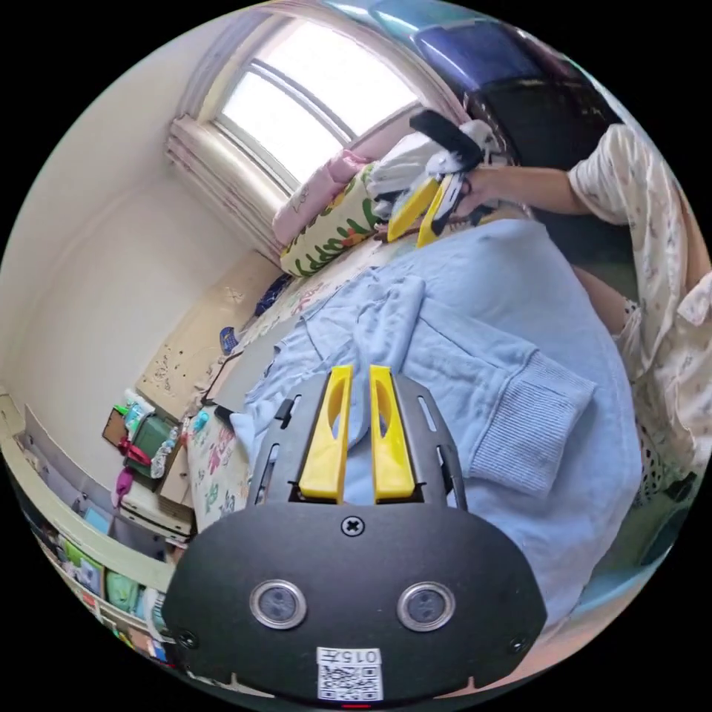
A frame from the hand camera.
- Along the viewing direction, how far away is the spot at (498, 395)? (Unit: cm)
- 25.3 cm
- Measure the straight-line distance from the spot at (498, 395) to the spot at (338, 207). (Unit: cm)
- 194.2 cm
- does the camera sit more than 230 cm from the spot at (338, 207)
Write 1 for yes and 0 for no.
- 0
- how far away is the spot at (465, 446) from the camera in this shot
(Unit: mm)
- 249 mm
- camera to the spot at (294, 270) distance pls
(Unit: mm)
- 2293 mm
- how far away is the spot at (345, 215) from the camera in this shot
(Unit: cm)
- 152.6 cm
